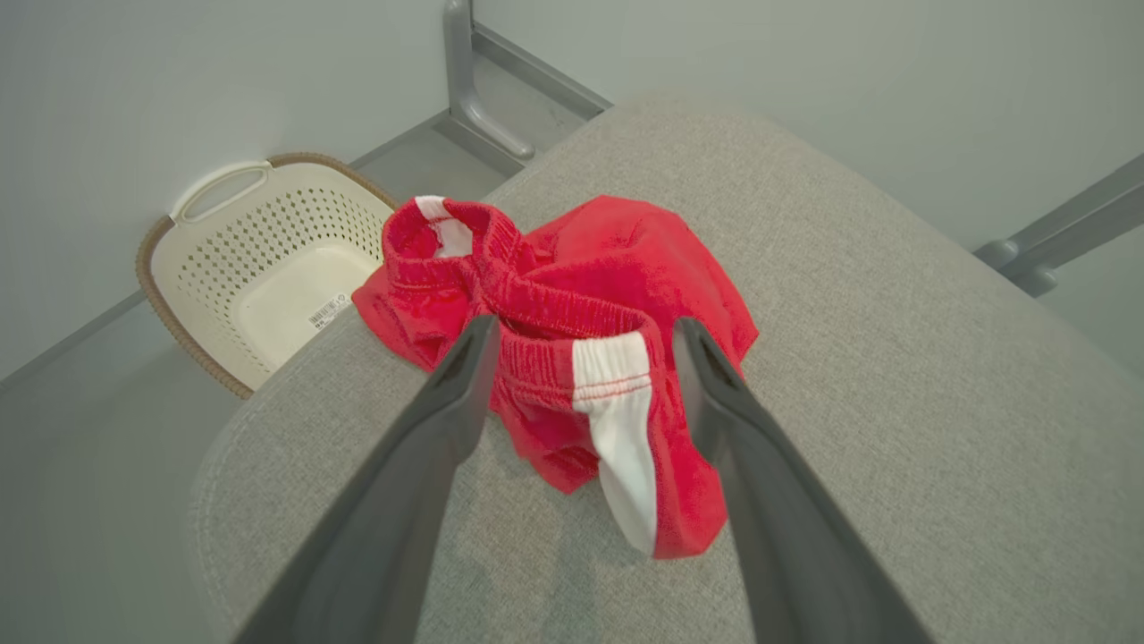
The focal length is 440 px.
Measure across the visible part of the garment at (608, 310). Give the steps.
True span ≈ 12.0 cm
Edge pixels: (508, 429), (683, 223)
Apparent span = √((683 − 508)² + (429 − 223)²) = 270 px
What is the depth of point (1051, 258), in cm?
56.5
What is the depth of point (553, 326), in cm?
15.7
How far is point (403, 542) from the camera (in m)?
0.06
